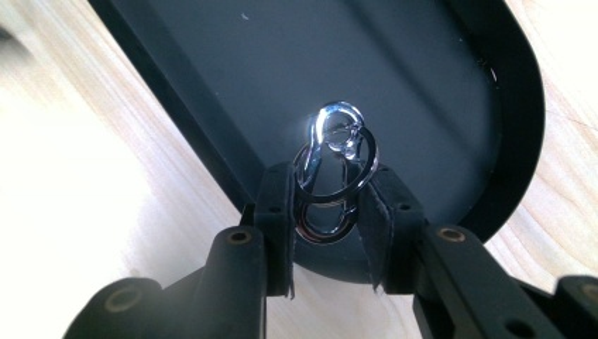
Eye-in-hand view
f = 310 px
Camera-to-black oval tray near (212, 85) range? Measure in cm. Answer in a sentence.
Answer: Measured from the camera, the black oval tray near (212, 85) is 17.2 centimeters away.
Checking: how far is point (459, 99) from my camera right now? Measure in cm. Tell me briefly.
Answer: Point (459, 99) lies at roughly 16.8 centimeters from the camera.
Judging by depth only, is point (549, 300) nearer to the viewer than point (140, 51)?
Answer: yes
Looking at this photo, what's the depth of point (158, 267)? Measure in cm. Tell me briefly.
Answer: The distance from the camera to point (158, 267) is 17.7 centimeters.
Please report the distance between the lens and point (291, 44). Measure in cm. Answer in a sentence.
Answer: From the viewpoint of this photo, point (291, 44) is 17.0 centimeters away.
